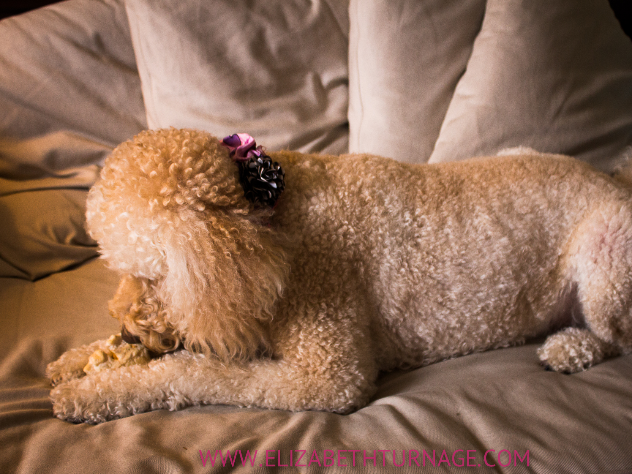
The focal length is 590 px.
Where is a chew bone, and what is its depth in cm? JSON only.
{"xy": [117, 355], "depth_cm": 66.5}
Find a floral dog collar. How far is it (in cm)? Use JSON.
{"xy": [255, 169], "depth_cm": 60.7}
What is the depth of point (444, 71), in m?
0.985
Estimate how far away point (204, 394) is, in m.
0.640
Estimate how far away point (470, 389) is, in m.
0.676
